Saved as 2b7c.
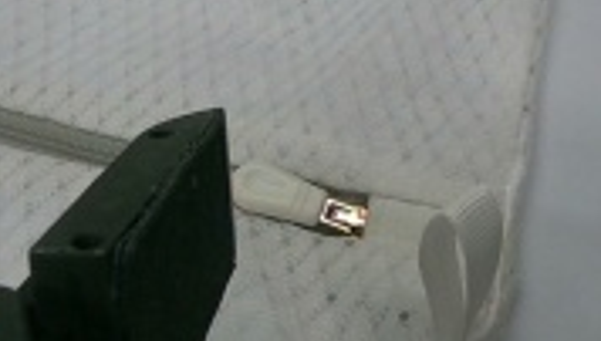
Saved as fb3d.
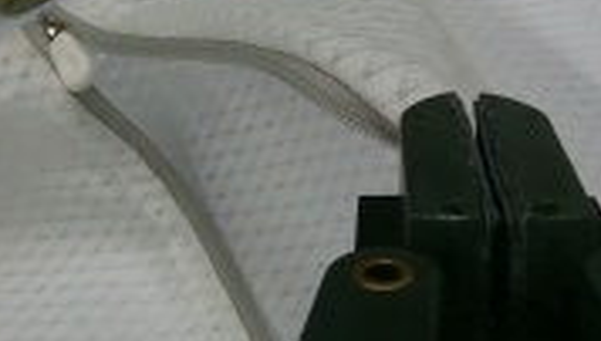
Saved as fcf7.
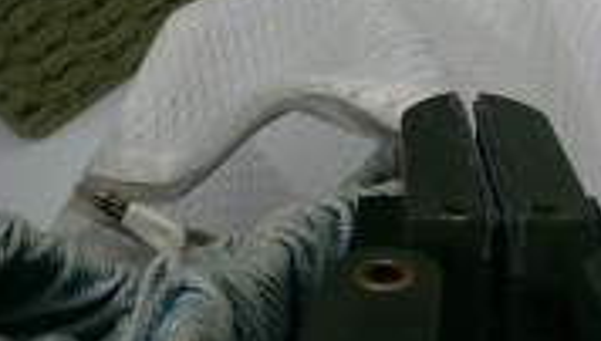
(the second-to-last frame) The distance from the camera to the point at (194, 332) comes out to 22.2 centimeters.
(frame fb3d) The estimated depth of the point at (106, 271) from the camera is 23.8 centimeters.
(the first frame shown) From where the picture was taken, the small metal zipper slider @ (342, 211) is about 15.5 centimeters away.
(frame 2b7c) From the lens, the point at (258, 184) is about 15.6 centimeters away.
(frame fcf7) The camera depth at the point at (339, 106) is 16.9 centimeters.
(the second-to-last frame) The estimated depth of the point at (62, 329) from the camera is 23.3 centimeters.
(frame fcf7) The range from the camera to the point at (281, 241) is 13.2 centimeters.
